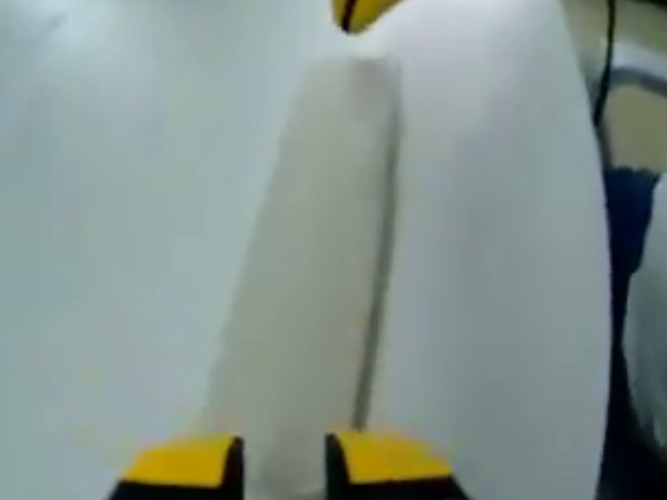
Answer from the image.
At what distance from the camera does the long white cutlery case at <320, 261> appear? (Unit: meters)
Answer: Close to 0.220 m.
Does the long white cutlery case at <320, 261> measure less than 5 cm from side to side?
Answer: no
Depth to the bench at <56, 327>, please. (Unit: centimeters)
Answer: It's 22.5 cm away.
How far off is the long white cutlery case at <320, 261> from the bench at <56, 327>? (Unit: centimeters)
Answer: 14.7 cm or so.
